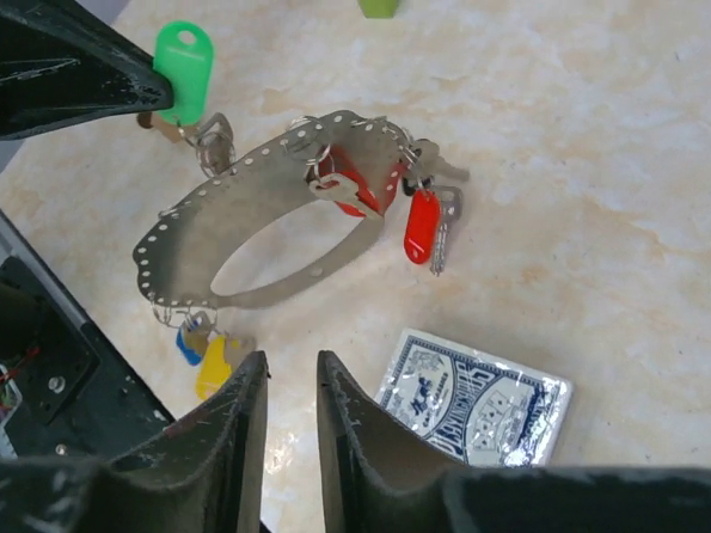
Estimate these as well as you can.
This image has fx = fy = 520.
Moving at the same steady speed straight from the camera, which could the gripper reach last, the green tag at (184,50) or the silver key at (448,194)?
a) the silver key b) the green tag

a

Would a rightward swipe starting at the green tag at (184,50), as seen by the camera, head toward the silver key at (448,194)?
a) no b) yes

b

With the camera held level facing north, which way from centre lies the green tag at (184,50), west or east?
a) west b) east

a

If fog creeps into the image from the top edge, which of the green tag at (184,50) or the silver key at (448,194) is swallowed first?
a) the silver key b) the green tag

b

